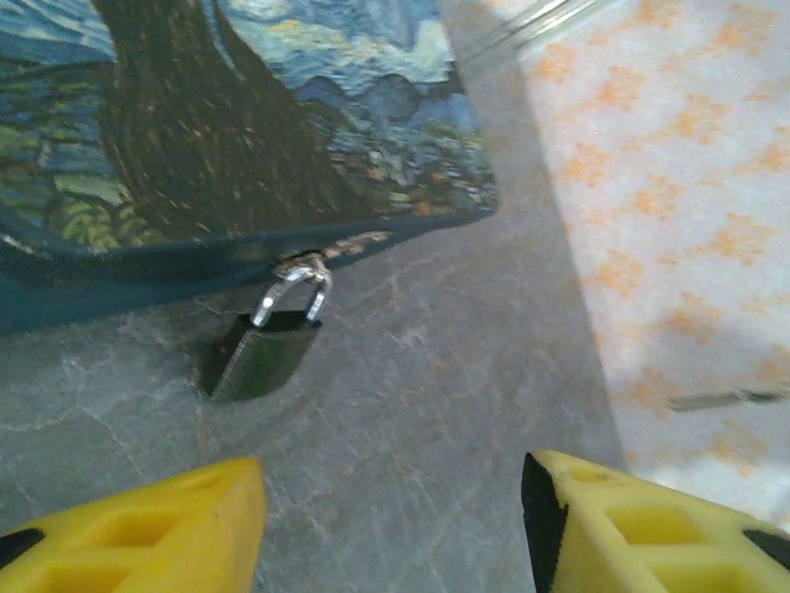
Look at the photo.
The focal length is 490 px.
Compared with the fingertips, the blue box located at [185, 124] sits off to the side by 3.6 cm to the left.
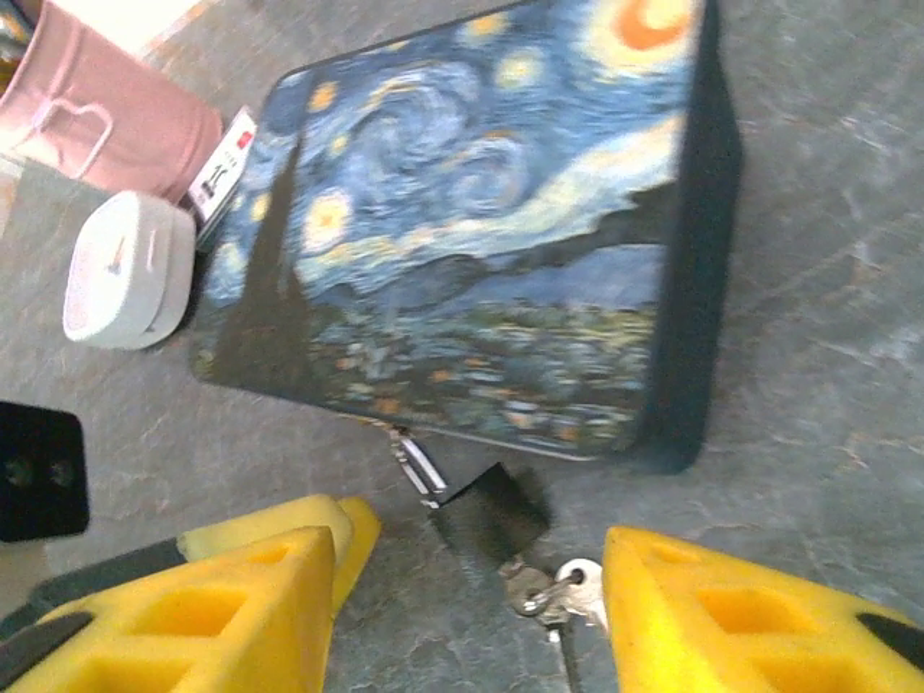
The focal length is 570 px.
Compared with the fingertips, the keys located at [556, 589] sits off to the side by 2.9 cm to the right.
